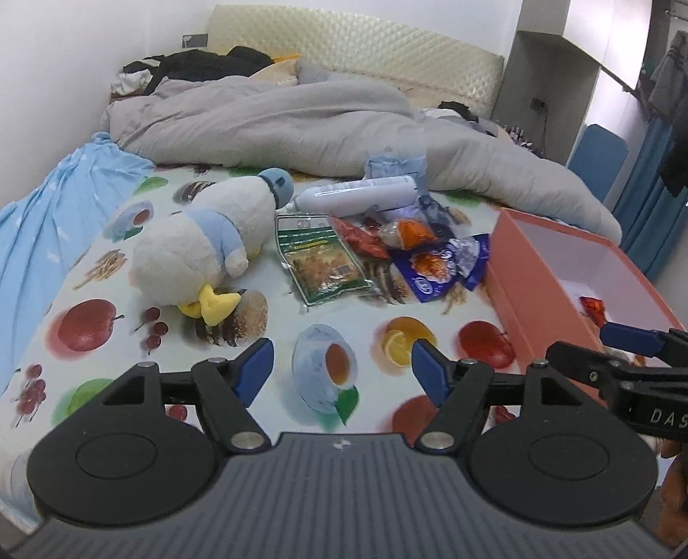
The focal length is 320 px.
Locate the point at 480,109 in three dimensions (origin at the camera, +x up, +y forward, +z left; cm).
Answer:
(103.5, 175.0, -88.1)

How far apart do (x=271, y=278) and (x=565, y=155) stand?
79.50 inches

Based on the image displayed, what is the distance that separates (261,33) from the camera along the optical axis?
1424mm

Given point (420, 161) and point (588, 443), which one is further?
point (420, 161)

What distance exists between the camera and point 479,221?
2.214 feet

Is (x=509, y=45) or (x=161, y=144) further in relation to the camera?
(x=509, y=45)

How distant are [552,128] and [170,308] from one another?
2277 mm

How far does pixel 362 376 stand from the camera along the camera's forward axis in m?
0.324

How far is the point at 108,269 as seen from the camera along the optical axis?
0.360m

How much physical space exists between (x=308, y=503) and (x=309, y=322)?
33.0 centimetres

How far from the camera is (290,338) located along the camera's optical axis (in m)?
0.347

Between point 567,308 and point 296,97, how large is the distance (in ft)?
2.260

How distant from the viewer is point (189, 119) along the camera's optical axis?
629 millimetres

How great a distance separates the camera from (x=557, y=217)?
0.768 metres

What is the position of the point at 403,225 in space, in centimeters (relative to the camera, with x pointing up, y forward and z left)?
(6.8, 47.8, -9.0)

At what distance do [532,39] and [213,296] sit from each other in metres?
2.275

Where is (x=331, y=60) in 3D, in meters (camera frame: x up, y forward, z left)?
(1.199, 1.562, 0.073)

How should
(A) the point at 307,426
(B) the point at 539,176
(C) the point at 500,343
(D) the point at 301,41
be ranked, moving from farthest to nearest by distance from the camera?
(D) the point at 301,41, (B) the point at 539,176, (C) the point at 500,343, (A) the point at 307,426

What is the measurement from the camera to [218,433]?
0.061 metres

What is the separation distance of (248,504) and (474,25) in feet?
7.524

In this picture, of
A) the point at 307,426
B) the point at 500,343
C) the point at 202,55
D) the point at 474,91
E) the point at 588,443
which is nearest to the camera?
the point at 588,443

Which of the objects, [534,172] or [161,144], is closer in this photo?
[161,144]

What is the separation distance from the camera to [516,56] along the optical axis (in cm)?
151.7
